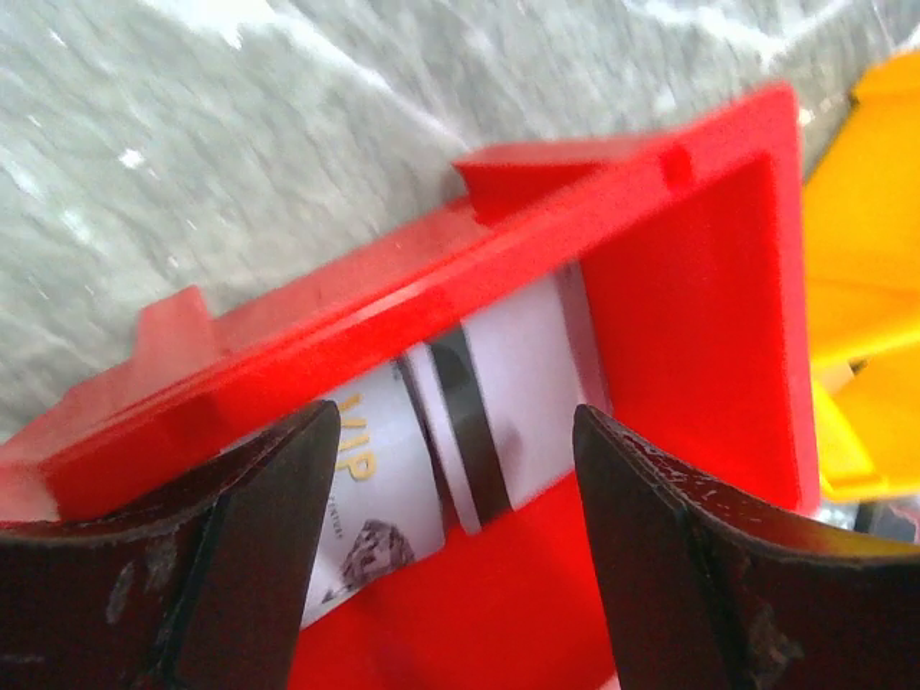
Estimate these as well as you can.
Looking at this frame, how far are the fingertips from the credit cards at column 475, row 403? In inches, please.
~0.9 in
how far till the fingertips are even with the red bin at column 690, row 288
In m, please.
~0.024 m
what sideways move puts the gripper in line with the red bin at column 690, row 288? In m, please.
right: 0.058 m
